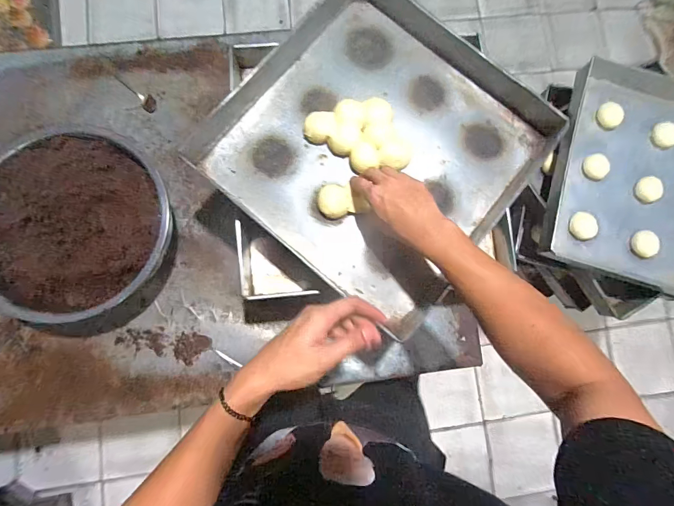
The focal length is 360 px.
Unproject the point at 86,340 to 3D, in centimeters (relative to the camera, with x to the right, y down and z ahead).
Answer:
(-50.9, 17.8, 75.6)

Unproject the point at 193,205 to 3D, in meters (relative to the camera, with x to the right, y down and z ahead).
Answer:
(-0.310, -0.105, 0.786)

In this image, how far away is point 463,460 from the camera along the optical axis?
144.0 centimetres

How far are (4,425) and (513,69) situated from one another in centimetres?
234.6

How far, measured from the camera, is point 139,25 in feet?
5.446

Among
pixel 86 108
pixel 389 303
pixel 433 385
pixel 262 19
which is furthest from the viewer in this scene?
pixel 262 19

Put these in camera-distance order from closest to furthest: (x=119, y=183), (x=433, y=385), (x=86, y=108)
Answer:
1. (x=119, y=183)
2. (x=86, y=108)
3. (x=433, y=385)

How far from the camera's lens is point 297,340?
392 mm

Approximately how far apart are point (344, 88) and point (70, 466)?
177.9cm

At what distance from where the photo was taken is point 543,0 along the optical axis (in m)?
1.749

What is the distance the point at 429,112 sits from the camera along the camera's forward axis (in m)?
0.621

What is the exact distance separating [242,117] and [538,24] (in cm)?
192.4

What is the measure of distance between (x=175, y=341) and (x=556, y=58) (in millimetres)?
2114

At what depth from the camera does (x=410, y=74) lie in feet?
2.029

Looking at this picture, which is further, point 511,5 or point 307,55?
point 511,5

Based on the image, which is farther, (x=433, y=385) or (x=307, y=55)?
(x=433, y=385)

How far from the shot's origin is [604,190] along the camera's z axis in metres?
0.792

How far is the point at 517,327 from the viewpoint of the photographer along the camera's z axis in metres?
0.398

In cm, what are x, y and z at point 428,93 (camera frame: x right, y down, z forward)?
(16.4, -28.5, 62.1)

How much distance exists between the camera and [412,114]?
622 millimetres

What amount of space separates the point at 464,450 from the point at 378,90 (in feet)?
4.655

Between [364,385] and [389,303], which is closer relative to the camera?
[389,303]

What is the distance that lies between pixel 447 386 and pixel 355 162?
1171 millimetres
